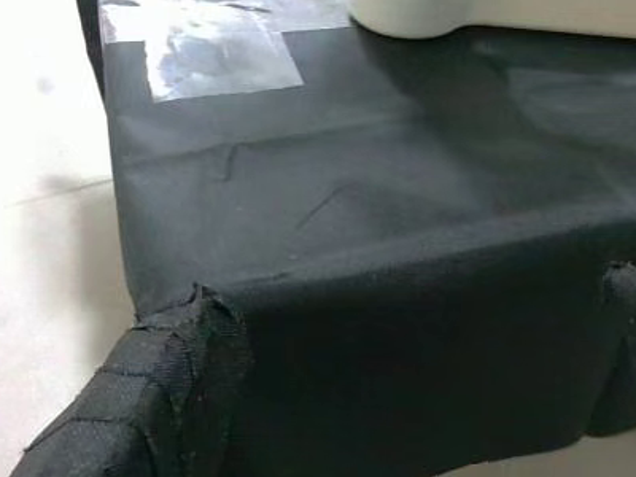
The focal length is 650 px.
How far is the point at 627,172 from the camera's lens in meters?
0.218

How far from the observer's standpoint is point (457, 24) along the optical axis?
278mm

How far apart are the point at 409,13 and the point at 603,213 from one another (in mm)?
121

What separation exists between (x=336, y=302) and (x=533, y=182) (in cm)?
8.3

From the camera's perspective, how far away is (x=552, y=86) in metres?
0.256

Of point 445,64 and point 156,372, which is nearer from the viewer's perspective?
point 156,372

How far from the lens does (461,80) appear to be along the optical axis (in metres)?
0.257

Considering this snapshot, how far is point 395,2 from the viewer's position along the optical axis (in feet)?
0.869

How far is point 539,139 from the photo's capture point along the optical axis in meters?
0.231

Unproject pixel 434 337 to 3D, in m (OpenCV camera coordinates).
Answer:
(0.037, 0.031, 0.202)

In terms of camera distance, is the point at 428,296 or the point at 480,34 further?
the point at 480,34

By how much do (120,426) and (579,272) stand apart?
0.170m

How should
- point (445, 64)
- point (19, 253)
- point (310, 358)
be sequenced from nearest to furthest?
point (310, 358) → point (445, 64) → point (19, 253)

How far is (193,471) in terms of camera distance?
8.3cm

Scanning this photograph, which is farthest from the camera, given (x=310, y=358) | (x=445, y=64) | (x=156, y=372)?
(x=445, y=64)

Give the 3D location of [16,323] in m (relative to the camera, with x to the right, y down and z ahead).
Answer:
(-0.413, 0.117, 0.938)

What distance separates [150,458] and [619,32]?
0.917 feet

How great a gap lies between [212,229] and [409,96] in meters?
0.099

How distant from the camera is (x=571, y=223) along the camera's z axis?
0.658 ft

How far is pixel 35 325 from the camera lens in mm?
936

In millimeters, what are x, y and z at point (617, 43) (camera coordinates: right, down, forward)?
(137, -90, 281)

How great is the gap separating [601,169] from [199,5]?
193mm

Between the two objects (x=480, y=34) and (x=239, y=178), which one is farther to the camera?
(x=480, y=34)
